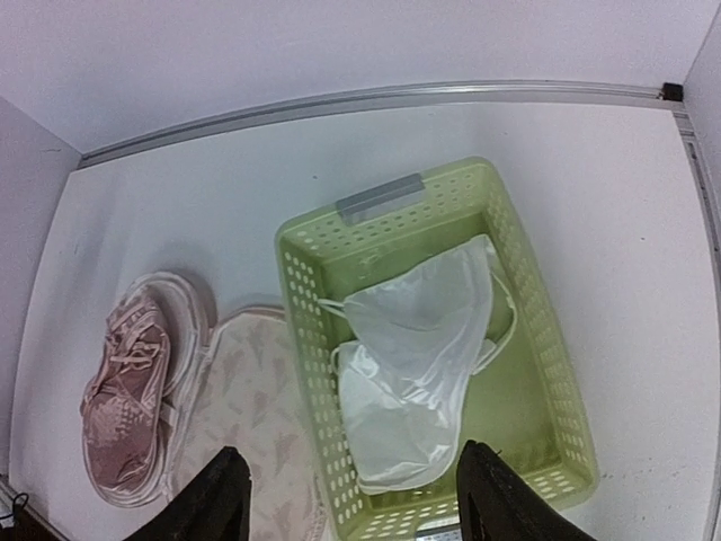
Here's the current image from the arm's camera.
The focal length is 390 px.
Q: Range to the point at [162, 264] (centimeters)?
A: 50.1 cm
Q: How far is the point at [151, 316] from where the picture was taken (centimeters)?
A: 42.2 cm
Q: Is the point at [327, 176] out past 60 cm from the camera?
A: no
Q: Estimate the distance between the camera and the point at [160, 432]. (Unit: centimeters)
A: 39.5 cm
